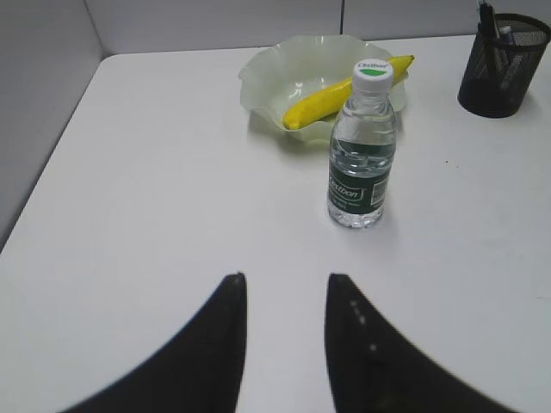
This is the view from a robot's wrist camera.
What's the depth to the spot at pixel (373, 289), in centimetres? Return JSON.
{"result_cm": 38.9}

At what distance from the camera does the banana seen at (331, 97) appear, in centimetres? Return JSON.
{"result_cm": 54.1}

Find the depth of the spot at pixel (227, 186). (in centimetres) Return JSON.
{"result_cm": 49.0}

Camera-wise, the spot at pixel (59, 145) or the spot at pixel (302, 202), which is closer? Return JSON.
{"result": "spot at pixel (302, 202)"}

